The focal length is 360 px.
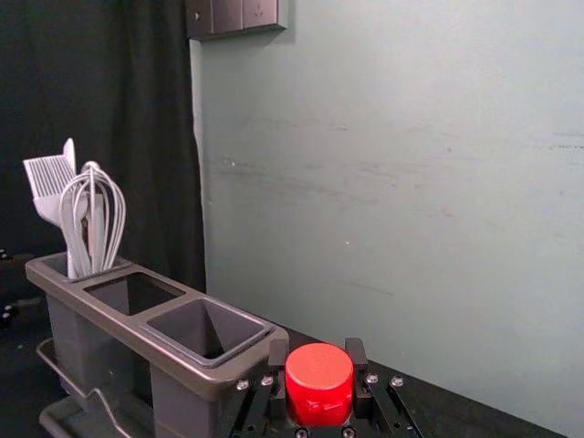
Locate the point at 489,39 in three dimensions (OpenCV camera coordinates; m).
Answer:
(0.309, -0.281, 0.555)

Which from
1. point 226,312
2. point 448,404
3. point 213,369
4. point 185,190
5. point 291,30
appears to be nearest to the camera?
point 213,369

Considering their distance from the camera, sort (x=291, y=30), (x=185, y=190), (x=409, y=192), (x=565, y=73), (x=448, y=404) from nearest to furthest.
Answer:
(x=448, y=404) → (x=565, y=73) → (x=409, y=192) → (x=291, y=30) → (x=185, y=190)

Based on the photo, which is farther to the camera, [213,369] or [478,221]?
[478,221]

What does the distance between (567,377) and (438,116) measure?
1.596 ft

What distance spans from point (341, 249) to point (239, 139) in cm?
36.1

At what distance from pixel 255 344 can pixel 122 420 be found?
0.23 meters

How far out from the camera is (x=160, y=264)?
3.200ft

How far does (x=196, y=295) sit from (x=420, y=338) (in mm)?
600

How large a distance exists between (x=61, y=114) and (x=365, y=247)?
2.290 feet

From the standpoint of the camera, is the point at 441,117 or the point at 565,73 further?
the point at 441,117

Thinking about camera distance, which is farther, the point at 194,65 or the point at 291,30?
the point at 194,65

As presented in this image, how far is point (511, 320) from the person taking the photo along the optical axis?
62.1 centimetres

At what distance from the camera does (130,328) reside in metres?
0.21

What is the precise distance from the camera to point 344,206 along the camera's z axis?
0.75 metres

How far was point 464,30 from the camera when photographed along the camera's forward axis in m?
0.57

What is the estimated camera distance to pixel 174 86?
860 mm

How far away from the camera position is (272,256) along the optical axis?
88.3 centimetres

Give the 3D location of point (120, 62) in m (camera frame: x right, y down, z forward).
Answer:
(-0.381, -0.352, 0.796)

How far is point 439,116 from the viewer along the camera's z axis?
2.025 feet

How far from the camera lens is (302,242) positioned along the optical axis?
82.7cm

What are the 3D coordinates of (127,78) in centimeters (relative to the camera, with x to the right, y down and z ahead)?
(-37.4, -32.1, 81.2)

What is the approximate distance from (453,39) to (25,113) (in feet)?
2.67
